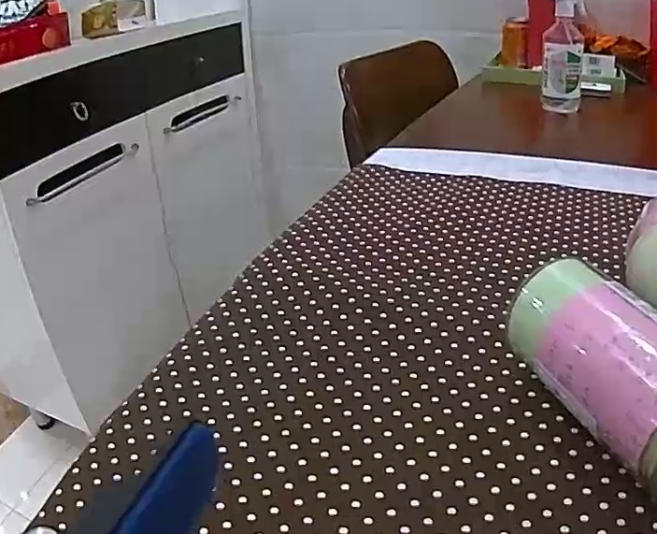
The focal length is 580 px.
Can you measure the spot at pixel (473, 276) to the spot at pixel (35, 80) (millimeters)? Number only.
974
Can you measure the spot at pixel (178, 2) to the spot at pixel (5, 104) (millimeters)? Number only.
884
Can you measure the spot at pixel (251, 141) to the spot at pixel (615, 447) (millimeters)? Number only.
1618
Find the distance between the spot at pixel (178, 2) and the camera. (Unit: millimeters) Number only.
1643
Next: the spot at pixel (473, 276) or the spot at pixel (615, 447), which is closer to the camera?
spot at pixel (615, 447)
